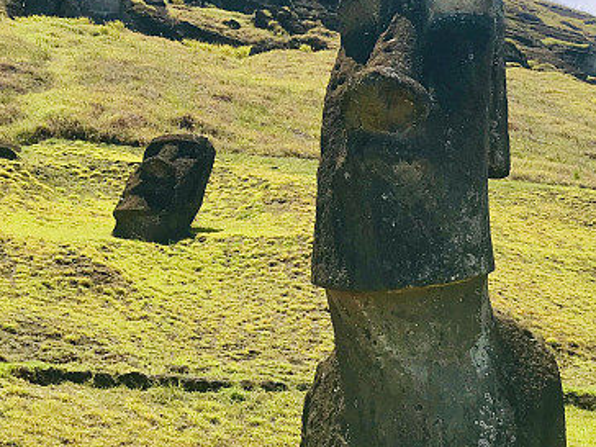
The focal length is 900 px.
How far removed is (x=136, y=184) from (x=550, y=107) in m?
43.9

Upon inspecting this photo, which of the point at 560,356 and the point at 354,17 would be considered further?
the point at 560,356

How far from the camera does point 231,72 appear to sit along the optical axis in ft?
180

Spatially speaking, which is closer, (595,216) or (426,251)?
(426,251)

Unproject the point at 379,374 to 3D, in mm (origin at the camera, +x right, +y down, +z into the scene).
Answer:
(701, 1285, 7865)

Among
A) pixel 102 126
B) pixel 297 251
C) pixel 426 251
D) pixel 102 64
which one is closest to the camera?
pixel 426 251

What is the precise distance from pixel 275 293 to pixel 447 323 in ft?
38.9

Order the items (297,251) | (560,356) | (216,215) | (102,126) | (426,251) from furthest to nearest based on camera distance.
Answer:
(102,126) > (216,215) > (297,251) > (560,356) > (426,251)

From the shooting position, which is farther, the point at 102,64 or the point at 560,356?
the point at 102,64

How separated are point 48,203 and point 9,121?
8392mm

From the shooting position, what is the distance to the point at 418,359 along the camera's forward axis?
7.73 meters

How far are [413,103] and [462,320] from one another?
1924mm

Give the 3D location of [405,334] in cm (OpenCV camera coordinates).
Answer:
(91, 94, 771)

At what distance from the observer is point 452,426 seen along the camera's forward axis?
303 inches

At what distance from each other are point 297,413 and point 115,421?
110 inches

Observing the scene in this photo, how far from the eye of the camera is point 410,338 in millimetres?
7715

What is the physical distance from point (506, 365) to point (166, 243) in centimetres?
1524

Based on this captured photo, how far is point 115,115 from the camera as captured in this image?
3410 cm

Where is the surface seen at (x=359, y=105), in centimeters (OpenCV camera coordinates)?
(52, -99, 749)

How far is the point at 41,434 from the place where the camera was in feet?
37.6

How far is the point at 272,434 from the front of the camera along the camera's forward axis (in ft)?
42.0

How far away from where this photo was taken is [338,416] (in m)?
8.45

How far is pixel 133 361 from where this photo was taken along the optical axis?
48.8ft
